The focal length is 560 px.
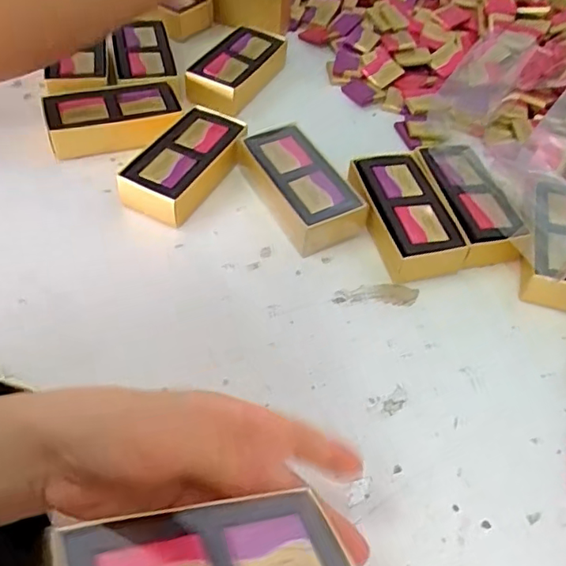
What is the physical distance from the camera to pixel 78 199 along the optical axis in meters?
0.446

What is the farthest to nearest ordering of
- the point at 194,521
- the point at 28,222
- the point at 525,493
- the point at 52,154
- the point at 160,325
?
1. the point at 52,154
2. the point at 28,222
3. the point at 160,325
4. the point at 525,493
5. the point at 194,521

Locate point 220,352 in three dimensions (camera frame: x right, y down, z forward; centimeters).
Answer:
(-4.3, 4.8, 37.8)

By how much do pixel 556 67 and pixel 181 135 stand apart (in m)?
0.409

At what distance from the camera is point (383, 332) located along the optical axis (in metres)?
0.398

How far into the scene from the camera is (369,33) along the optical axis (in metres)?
0.645

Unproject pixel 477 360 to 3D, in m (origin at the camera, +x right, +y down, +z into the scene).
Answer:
(0.134, 0.054, 0.385)

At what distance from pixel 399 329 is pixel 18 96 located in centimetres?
41.9

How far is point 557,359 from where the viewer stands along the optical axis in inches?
15.49

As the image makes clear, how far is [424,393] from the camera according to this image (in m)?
0.369

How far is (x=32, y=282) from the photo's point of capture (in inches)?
15.62

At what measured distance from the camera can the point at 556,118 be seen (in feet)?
1.815

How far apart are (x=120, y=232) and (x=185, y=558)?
0.279m

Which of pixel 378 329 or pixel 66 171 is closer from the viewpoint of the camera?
pixel 378 329

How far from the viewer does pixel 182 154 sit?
0.456 metres

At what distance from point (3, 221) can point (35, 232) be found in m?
0.031

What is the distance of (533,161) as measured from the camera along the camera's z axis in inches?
20.33

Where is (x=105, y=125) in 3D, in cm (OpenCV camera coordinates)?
(-14.9, -13.2, 46.6)

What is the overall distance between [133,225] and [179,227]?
0.035m

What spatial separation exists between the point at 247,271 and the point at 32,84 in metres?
0.294

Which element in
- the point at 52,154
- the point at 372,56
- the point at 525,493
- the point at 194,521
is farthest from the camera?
the point at 372,56

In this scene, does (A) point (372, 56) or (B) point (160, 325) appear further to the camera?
(A) point (372, 56)

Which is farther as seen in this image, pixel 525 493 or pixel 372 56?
pixel 372 56
